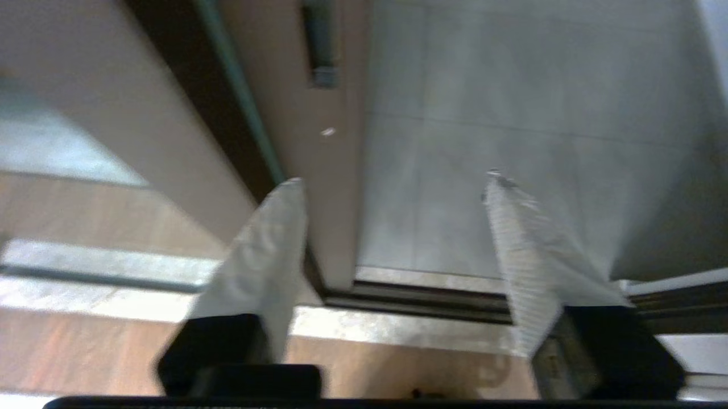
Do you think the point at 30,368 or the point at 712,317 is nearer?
the point at 712,317

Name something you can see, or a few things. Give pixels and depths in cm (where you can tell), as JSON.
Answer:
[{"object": "slim recessed handle", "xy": [320, 40]}, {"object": "floor track", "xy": [426, 300], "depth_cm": 118.1}]

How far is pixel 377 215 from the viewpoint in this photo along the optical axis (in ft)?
4.25

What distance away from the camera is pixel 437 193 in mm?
1323

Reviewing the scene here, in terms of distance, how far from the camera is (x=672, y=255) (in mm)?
1262

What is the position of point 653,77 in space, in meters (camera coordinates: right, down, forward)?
(1.191, -0.544, 1.499)

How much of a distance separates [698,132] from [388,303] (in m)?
1.38

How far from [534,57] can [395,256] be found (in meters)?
1.03

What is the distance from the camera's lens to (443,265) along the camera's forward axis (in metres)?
1.25

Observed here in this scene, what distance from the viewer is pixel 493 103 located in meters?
1.44

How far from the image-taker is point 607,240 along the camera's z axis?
4.198ft

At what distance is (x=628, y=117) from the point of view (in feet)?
4.72

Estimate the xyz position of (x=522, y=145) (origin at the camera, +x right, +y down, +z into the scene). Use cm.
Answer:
(60.0, -24.2, 138.9)

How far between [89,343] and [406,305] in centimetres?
104.1

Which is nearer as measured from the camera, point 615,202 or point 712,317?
point 712,317

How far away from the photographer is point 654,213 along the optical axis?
1312 millimetres

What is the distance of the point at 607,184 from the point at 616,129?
9.63 inches
